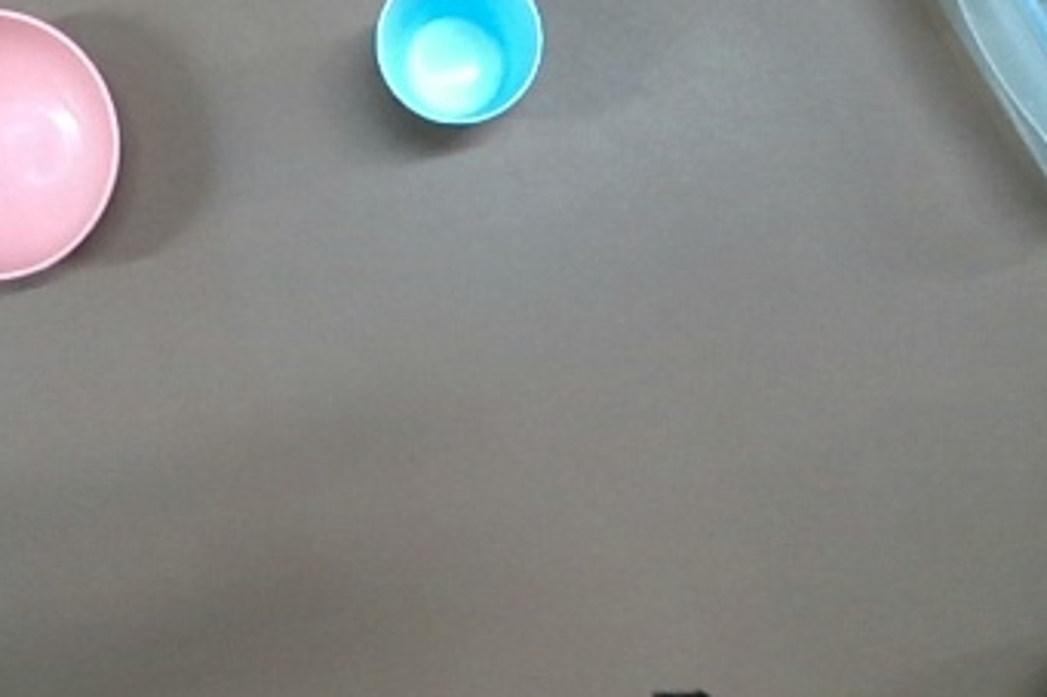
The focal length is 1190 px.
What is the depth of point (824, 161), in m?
0.628
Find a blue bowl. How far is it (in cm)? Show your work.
Location: (462, 23)
Edges: (376, 41), (541, 41)
Apparent size = 541 − 376 = 165 px
Real size ≈ 8.1 cm
Distance = focal length × real size / apparent size = 1190 × 8.1 / 165 = 58.4 cm
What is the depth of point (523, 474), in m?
0.636
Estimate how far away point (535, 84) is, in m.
0.633
